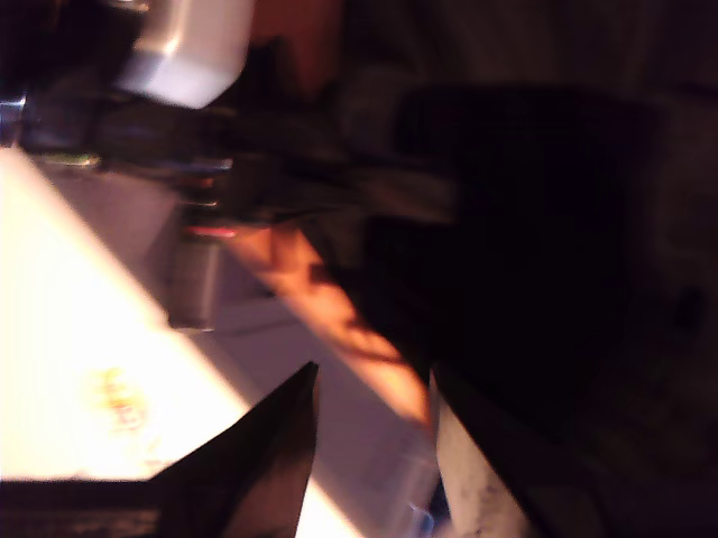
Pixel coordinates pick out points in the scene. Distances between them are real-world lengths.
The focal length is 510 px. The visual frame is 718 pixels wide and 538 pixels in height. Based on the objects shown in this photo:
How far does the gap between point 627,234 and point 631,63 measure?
0.08m

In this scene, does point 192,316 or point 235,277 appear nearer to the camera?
point 192,316

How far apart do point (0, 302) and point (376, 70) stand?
13.16 inches

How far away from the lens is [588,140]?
0.24 m

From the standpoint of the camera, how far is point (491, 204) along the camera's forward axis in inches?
10.32

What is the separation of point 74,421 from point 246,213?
26.4 cm

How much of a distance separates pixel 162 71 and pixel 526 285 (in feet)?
0.63

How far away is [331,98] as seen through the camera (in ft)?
0.95

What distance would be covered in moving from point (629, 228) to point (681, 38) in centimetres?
8.5

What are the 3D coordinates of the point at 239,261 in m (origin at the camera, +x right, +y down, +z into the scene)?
(-0.082, -0.005, 0.330)

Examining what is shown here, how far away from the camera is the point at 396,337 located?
0.958 ft

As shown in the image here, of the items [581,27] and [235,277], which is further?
[235,277]

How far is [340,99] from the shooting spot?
28.7 centimetres

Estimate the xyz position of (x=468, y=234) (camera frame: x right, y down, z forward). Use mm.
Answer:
(54, -18, 269)

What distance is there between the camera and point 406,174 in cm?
27.7

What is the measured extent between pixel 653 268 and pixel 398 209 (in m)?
0.13

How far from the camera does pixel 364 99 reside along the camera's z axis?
0.28 meters

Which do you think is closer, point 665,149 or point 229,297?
point 665,149

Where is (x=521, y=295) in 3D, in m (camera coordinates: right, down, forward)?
(0.080, 0.014, 0.263)

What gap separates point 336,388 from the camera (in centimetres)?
31.1

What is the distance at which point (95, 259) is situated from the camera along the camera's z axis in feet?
1.19
